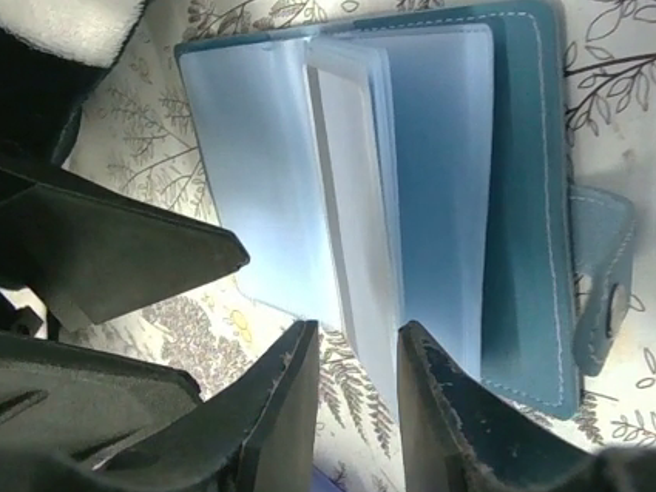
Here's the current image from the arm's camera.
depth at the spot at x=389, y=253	17.2 cm
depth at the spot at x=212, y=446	7.8 cm
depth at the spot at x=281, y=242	24.0 cm
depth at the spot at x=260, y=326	29.4 cm
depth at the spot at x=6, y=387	15.8 cm
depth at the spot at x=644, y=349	14.9 cm
